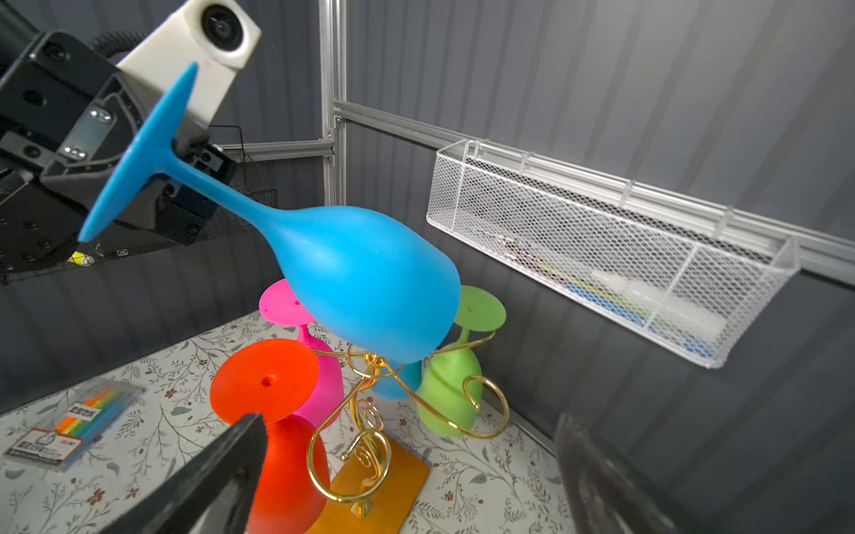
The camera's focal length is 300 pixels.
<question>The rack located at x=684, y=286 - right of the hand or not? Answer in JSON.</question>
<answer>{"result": true}</answer>
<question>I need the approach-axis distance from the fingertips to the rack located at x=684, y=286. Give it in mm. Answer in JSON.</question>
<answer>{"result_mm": 192}</answer>
